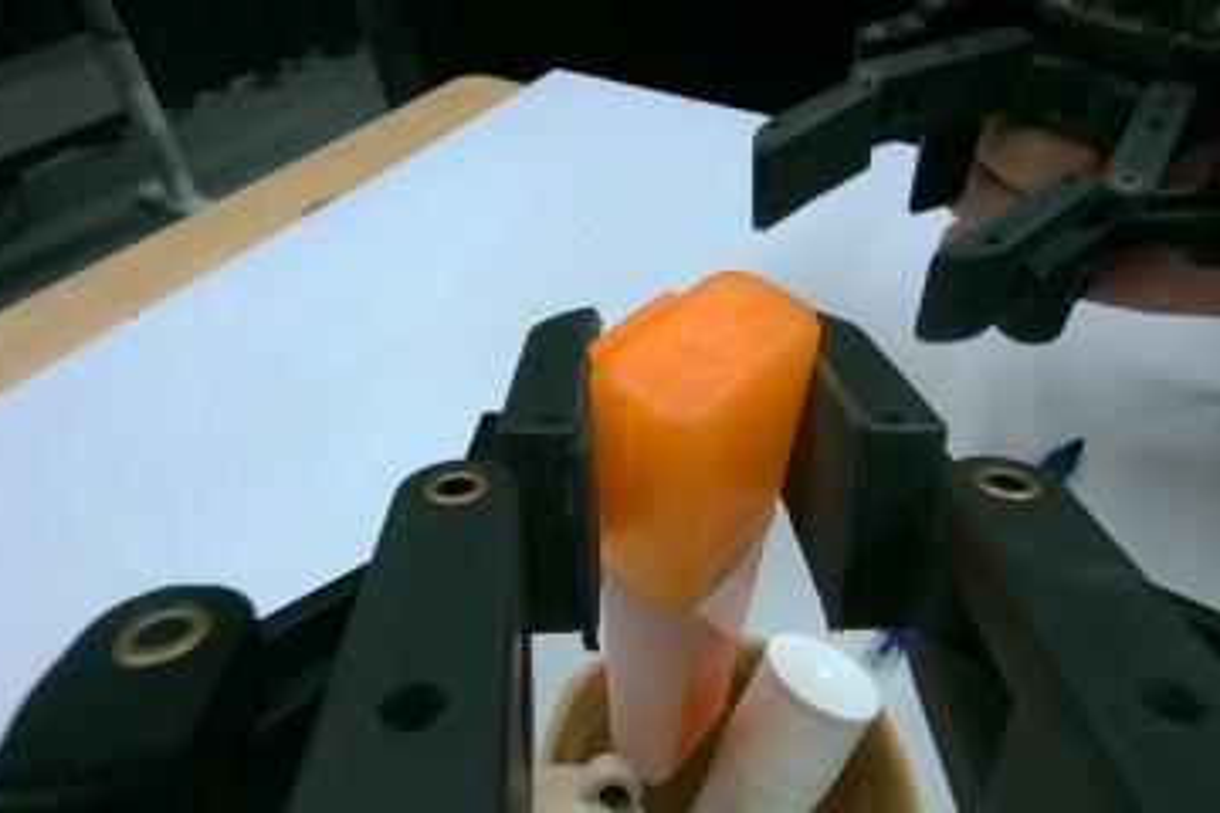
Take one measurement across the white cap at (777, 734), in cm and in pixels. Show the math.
Actual size ≈ 2.3 cm
Edges: (736, 714), (842, 767)
Apparent size = √((842 - 736)² + (767 - 714)²) = 119 px
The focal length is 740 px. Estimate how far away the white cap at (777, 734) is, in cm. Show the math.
Depth = focal length × actual size / apparent size = 740 × 2.3 / 119 = 14.3 cm
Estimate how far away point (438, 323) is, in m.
0.375
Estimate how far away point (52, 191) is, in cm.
171.4
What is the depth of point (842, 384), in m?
0.088
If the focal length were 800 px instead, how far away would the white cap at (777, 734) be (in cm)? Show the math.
Depth = focal length × actual size / apparent size = 800 × 2.3 / 119 = 15.5 cm
